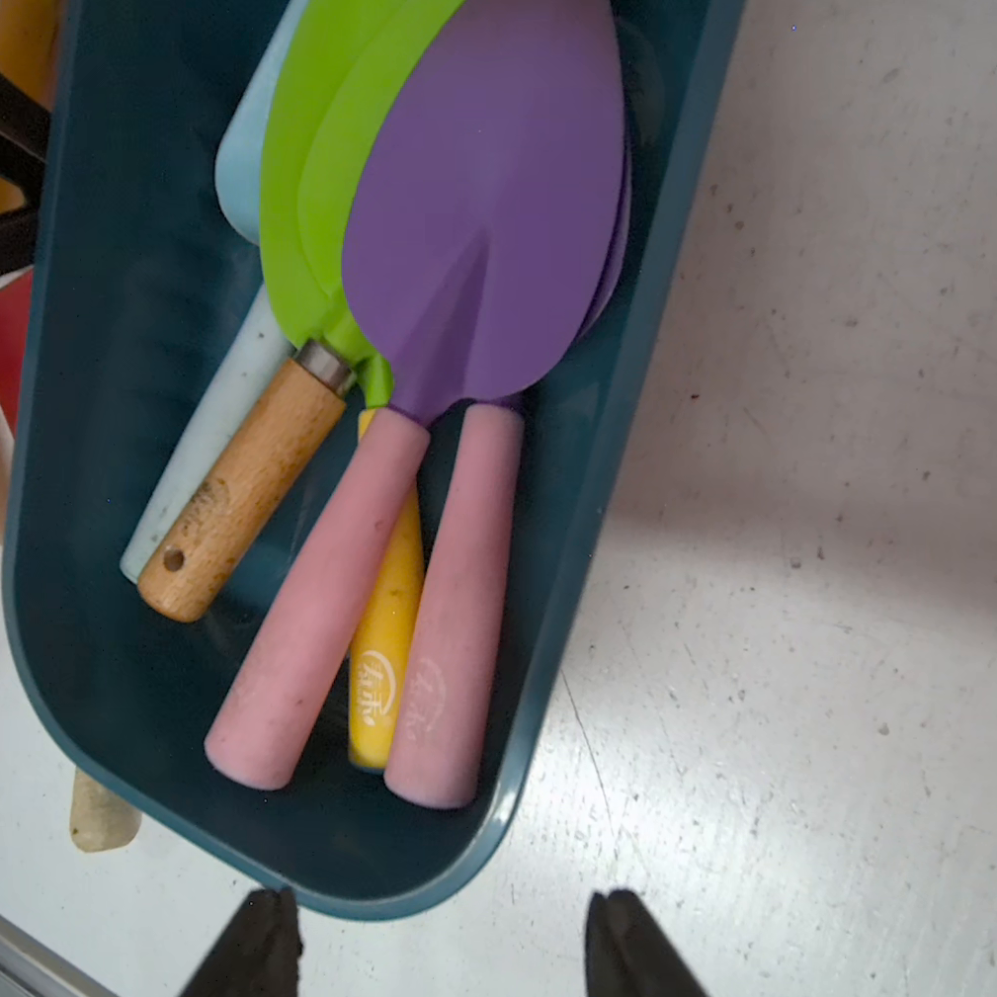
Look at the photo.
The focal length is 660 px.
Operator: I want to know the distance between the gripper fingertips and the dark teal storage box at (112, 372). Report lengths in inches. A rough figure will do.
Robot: 7 inches
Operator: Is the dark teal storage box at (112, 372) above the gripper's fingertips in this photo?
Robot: yes
